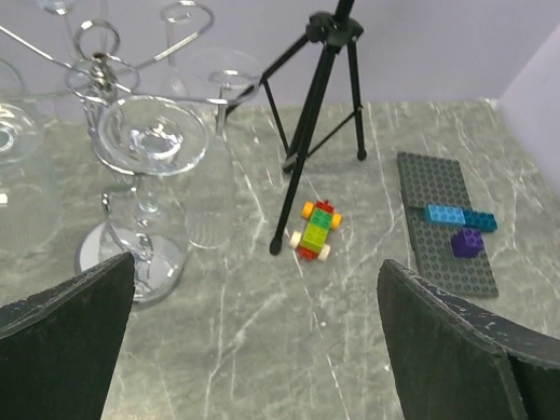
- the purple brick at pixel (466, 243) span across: 5 cm
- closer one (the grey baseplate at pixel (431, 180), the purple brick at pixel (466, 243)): the purple brick
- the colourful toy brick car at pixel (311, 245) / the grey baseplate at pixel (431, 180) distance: 31 cm
